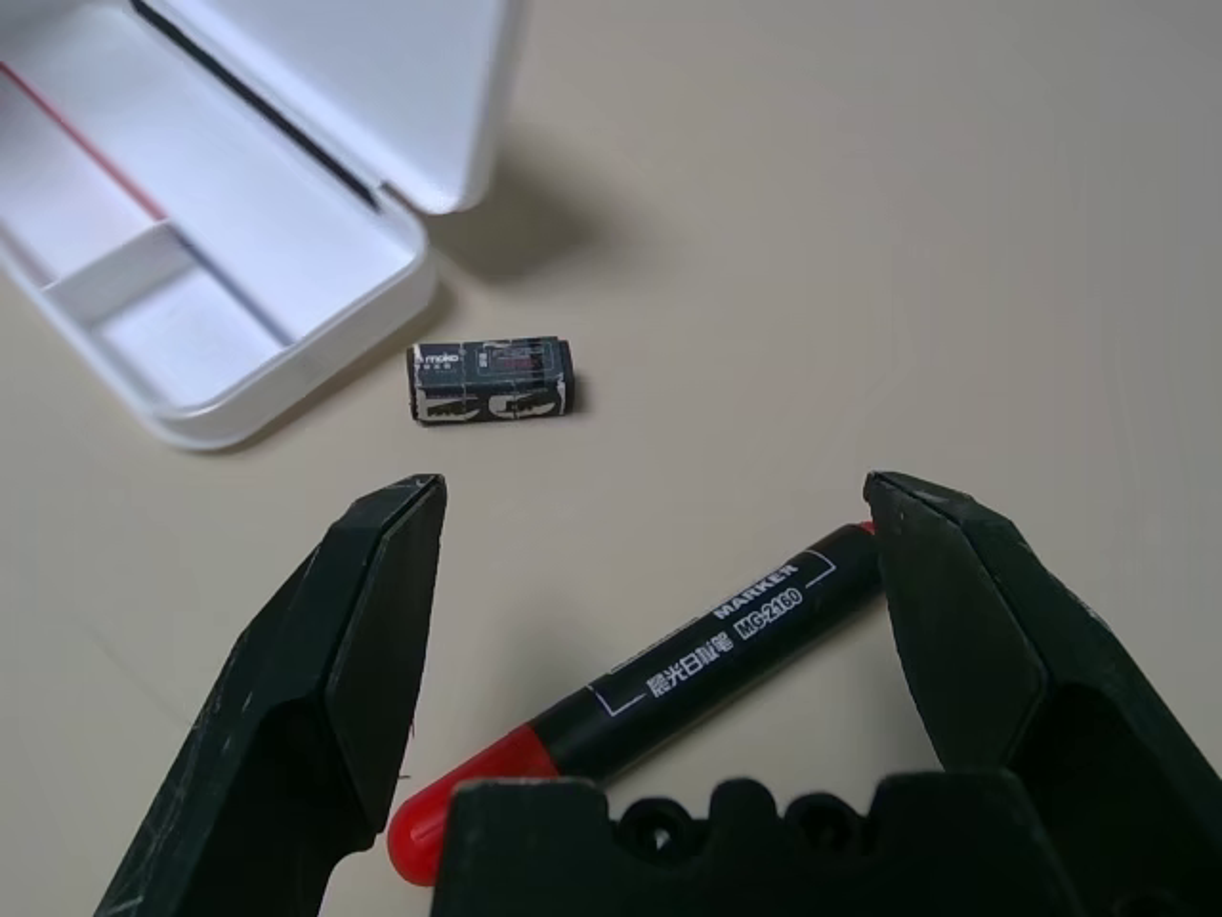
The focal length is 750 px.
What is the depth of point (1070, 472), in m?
0.206
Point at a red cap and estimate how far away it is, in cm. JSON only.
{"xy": [520, 755], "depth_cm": 14.6}
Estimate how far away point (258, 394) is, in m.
0.190
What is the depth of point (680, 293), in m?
0.231
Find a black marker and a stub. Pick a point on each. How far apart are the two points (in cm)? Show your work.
Black marker: pixel (604, 726), depth ≈ 14.9 cm
Stub: pixel (478, 381), depth ≈ 19.0 cm
Offset in the image plane ≈ 7.9 cm
Depth offset = 19.0 − 14.9 = 4.1 cm
Straight-line distance = √(offset in the image plane² + depth offset²) = √(7.9² + 4.1²) = 8.9 cm
